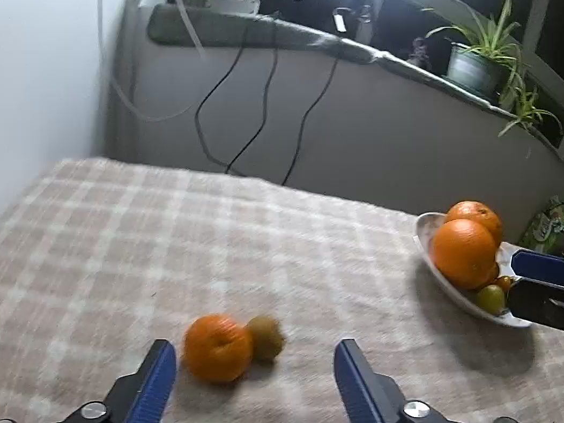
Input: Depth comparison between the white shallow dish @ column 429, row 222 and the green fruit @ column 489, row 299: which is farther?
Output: The white shallow dish.
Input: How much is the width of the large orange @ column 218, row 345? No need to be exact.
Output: 37 mm.
